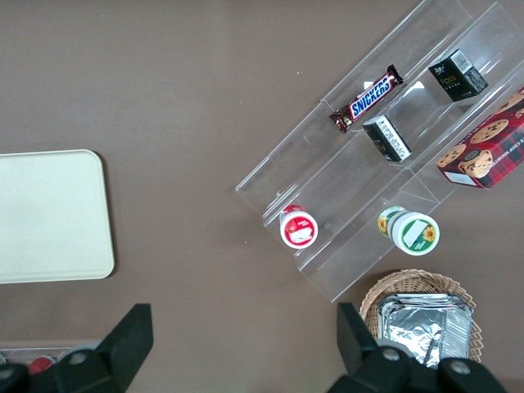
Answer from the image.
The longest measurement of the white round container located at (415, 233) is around 79 mm.
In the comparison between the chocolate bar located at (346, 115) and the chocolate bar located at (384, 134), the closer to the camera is the chocolate bar located at (384, 134).
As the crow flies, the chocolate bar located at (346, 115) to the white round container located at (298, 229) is 202 mm.
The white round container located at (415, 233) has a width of 47 mm.
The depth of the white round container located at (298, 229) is 429 mm.
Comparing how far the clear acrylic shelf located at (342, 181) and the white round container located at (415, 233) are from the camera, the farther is the clear acrylic shelf.
